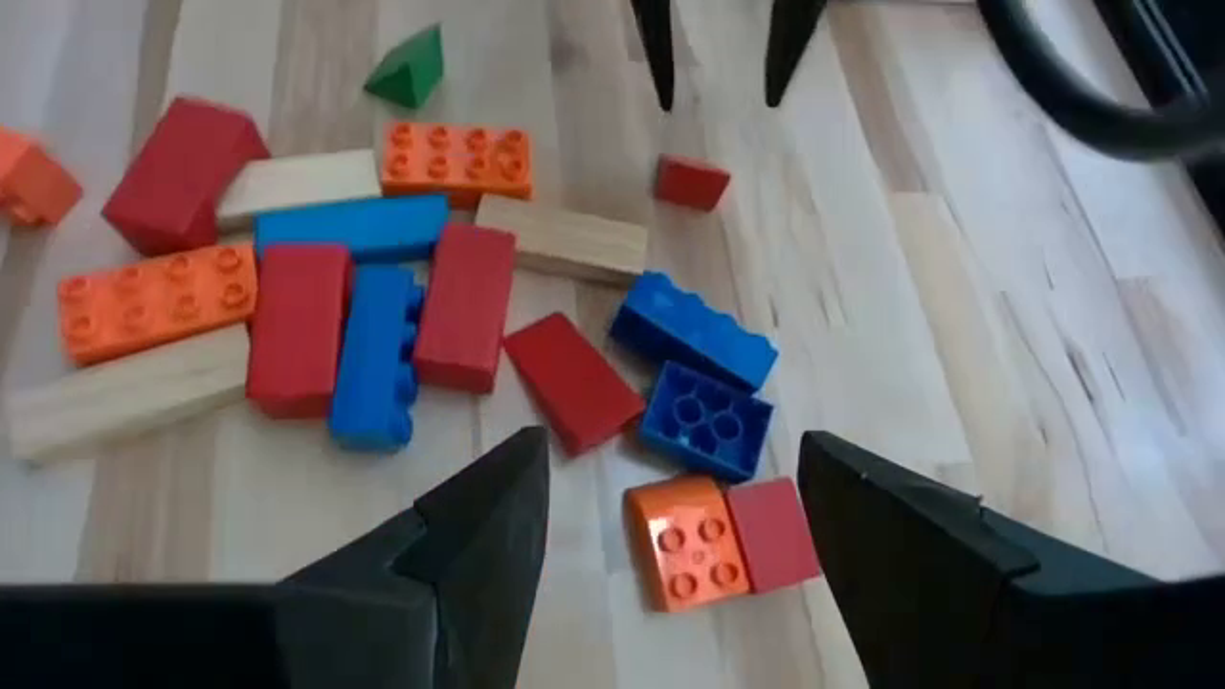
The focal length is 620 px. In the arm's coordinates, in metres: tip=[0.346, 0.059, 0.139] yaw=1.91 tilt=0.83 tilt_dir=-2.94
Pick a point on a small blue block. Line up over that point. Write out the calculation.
Small blue block: pixel (665, 324)
Spot straight below the gripper: (590, 562)
Gap right in the image ≈ 0.024 m
Gap up in the image ≈ 0.085 m
Image right, in the arm's axes = (cos(yaw), sin(yaw)) = (cos(1.91), sin(1.91)) = (-0.333, 0.943)
Image up, in the arm's axes = (-sin(yaw), cos(yaw)) = (-0.943, -0.333)
Move = gap right · image right + gap up · image up = 0.024 · (-0.333, 0.943) + 0.085 · (-0.943, -0.333) = (-0.088, -0.006) m
New position = tip + move = (0.346, 0.059) + (-0.088, -0.006) = (0.258, 0.053) m
Distance to move = √((-0.088)² + (-0.006)²) = 0.088 m
Already lined up (within 0.02 m)? 0.088 ≥ 0.02, so no
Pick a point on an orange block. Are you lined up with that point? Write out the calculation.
Orange block: pixel (177, 295)
Spot straight below the gripper: (590, 562)
Gap right in the image ≈ -0.156 m
Gap up in the image ≈ 0.083 m
Image right, in the arm's axes = (cos(yaw), sin(yaw)) = (cos(1.91), sin(1.91)) = (-0.333, 0.943)
Image up, in the arm's axes = (-sin(yaw), cos(yaw)) = (-0.943, -0.333)
Move = gap right · image right + gap up · image up = -0.156 · (-0.333, 0.943) + 0.083 · (-0.943, -0.333) = (-0.026, -0.175) m
New position = tip + move = (0.346, 0.059) + (-0.026, -0.175) = (0.320, -0.116) m
Distance to move = √((-0.026)² + (-0.175)²) = 0.177 m
Lined up (within 0.02 m)? 0.177 ≥ 0.02, so no
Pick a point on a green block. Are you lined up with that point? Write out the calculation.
Green block: pixel (406, 77)
Spot straight below the gripper: (590, 562)
Gap right in the image ≈ -0.094 m
Gap up in the image ≈ 0.205 m
Image right, in the arm's axes = (cos(yaw), sin(yaw)) = (cos(1.91), sin(1.91)) = (-0.333, 0.943)
Image up, in the arm's axes = (-sin(yaw), cos(yaw)) = (-0.943, -0.333)
Move = gap right · image right + gap up · image up = -0.094 · (-0.333, 0.943) + 0.205 · (-0.943, -0.333) = (-0.162, -0.157) m
New position = tip + move = (0.346, 0.059) + (-0.162, -0.157) = (0.184, -0.098) m
Distance to move = √((-0.162)² + (-0.157)²) = 0.226 m
Lined up (within 0.02 m)? 0.226 ≥ 0.02, so no
